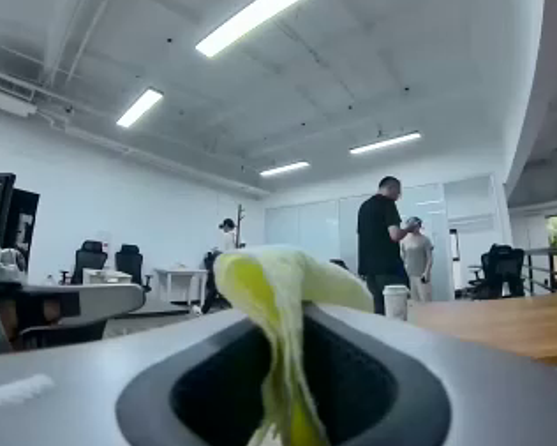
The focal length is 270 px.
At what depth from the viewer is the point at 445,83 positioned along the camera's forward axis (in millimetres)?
3520

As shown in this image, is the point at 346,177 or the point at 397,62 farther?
the point at 346,177

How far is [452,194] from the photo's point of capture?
175.72 inches

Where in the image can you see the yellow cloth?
[275,341]

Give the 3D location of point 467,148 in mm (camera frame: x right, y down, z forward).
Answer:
(3436, -1232, 4069)

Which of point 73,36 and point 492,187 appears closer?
point 73,36

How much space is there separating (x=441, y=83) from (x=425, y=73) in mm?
508

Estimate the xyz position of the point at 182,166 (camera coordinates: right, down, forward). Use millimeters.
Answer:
(-1993, -1122, 5271)

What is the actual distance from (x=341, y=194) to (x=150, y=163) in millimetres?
4095

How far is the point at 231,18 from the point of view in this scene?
1701 millimetres

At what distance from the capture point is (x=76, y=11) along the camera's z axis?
6.430ft

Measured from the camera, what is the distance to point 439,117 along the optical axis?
4.278 m

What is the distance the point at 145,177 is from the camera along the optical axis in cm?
502.8

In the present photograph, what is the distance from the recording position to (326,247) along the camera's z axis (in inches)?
228.63

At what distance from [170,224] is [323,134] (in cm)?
369.8

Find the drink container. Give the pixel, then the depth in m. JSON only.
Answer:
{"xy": [393, 300], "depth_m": 0.899}

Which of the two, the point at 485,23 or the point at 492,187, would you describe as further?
the point at 492,187

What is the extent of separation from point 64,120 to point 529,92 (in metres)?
5.758

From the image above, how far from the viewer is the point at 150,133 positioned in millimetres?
4692
